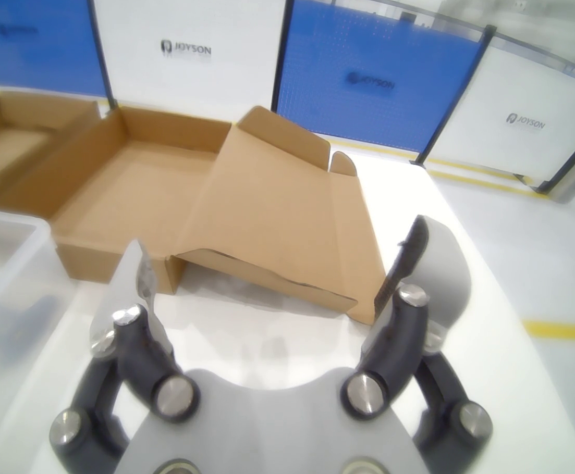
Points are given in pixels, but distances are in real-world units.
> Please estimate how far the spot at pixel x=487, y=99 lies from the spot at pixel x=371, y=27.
Approximately 1.29 metres
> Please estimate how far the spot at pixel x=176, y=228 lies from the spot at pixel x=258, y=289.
Approximately 0.15 metres
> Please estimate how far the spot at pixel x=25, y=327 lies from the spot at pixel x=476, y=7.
Approximately 2.83 metres
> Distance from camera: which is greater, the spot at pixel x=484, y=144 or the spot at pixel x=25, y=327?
The spot at pixel x=484, y=144
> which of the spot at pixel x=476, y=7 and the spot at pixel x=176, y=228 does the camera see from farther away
The spot at pixel x=476, y=7
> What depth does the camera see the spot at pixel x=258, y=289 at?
Approximately 0.31 metres
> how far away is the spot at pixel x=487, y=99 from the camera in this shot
Approximately 2.18 metres
